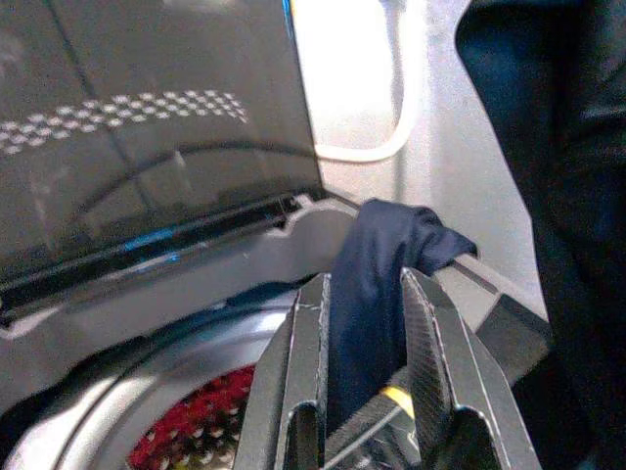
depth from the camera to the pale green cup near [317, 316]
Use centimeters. not in frame
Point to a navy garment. [377, 265]
